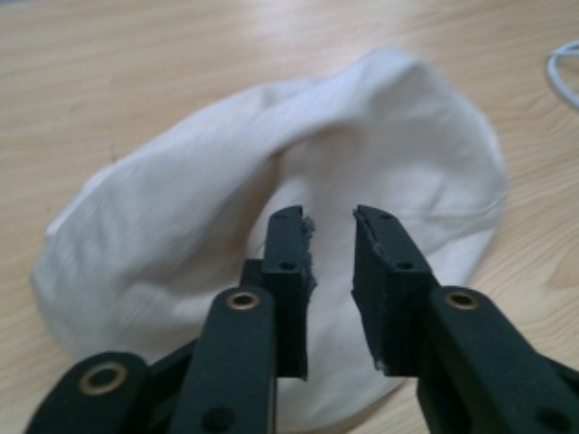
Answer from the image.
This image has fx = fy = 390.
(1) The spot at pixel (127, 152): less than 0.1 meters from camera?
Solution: no
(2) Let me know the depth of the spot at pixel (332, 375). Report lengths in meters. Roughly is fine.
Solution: 0.17
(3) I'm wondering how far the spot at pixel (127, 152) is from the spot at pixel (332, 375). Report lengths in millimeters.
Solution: 197
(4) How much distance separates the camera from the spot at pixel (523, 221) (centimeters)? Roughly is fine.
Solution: 24
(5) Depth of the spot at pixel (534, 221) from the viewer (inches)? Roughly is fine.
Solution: 9
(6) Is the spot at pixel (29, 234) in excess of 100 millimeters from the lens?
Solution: yes
